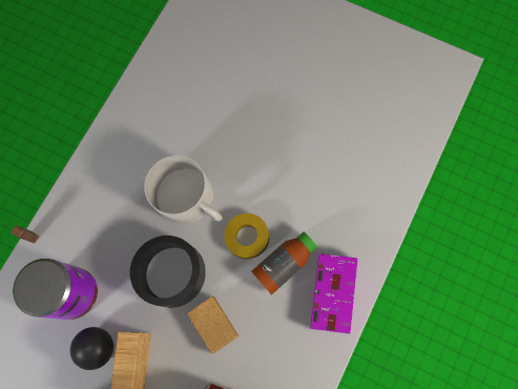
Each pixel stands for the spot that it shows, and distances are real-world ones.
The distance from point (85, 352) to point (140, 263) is 5 inches.
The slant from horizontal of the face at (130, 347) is 1°.
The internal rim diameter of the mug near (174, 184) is 3 inches.
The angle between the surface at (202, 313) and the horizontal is 0°.
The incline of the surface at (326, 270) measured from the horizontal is 0°.
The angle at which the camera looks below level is 76°.
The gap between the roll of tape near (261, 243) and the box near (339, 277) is 3 inches.
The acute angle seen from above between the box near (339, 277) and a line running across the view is 82°.
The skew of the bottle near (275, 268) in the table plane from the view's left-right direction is 41°.
